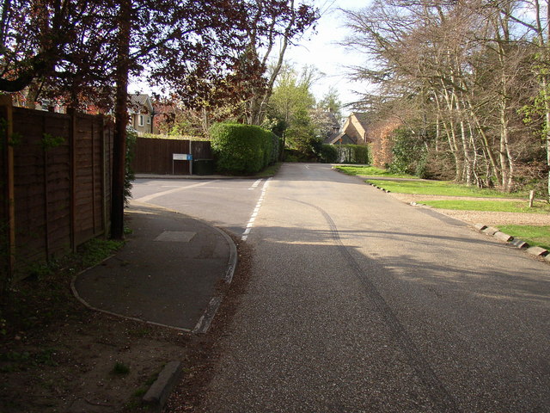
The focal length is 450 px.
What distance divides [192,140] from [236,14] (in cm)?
2547

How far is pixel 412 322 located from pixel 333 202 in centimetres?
1221

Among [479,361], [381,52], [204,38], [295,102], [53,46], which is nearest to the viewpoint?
[479,361]

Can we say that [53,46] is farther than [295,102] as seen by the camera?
No

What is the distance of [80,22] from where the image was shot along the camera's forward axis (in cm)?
555

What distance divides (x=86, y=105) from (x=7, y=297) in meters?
3.18

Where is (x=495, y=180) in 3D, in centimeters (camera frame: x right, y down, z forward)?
(1238, -147, 2555)

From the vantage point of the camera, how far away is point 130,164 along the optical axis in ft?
36.5

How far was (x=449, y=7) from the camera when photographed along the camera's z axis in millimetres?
15609

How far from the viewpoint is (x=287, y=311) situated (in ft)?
17.8

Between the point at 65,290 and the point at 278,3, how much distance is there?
4.91 metres

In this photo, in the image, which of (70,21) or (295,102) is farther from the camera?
(295,102)

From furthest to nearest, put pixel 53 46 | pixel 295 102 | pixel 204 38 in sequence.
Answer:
pixel 295 102 > pixel 204 38 > pixel 53 46

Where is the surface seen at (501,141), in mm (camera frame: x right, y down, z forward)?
(11397, -3266, 22891)

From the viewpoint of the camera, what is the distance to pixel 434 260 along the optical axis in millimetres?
8391

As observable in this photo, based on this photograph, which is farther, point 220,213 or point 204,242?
point 220,213

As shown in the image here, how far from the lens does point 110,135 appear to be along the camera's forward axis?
29.0 feet

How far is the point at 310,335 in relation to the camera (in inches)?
185

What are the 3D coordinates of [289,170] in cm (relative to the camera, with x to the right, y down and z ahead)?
(129, -324, 4134)

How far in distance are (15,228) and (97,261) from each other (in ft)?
6.56

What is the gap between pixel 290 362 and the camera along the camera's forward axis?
4.10 m

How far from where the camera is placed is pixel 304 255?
27.6 feet

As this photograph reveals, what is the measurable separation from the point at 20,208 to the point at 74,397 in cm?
287
